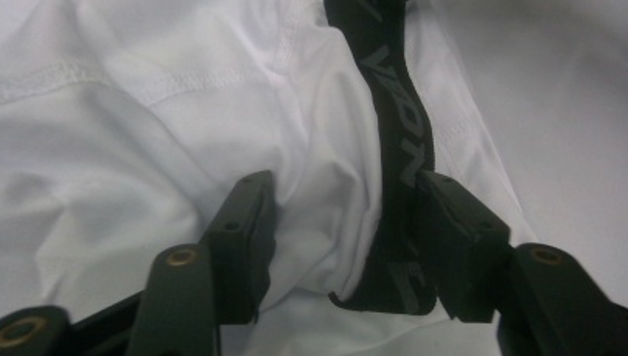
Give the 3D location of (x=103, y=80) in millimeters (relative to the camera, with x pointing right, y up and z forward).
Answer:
(-68, 32, 107)

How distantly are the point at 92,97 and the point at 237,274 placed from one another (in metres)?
0.076

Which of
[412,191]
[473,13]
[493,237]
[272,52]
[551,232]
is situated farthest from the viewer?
[473,13]

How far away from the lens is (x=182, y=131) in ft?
0.351

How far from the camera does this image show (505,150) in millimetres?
161

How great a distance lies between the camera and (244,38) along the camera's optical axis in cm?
12.9

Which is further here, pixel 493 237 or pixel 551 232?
pixel 551 232

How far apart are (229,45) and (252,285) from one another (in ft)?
0.307

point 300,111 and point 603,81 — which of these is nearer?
point 300,111

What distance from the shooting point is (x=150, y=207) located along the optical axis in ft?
0.320

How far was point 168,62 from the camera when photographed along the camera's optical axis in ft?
0.389

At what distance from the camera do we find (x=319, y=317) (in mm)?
97

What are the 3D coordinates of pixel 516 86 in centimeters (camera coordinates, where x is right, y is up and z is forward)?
(10.7, 4.8, 17.8)

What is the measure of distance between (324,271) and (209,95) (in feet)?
0.230

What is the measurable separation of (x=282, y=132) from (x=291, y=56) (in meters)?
0.032

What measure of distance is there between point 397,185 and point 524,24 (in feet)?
0.546

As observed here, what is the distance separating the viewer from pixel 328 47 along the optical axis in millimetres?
113

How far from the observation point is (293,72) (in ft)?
0.395

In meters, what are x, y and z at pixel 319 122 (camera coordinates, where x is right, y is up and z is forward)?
(0.002, 0.017, 0.101)

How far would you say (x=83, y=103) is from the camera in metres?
0.100

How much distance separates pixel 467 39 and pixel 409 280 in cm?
14.3

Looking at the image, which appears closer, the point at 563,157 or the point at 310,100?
the point at 310,100

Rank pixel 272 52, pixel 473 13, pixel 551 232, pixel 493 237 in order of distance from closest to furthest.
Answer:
1. pixel 493 237
2. pixel 272 52
3. pixel 551 232
4. pixel 473 13
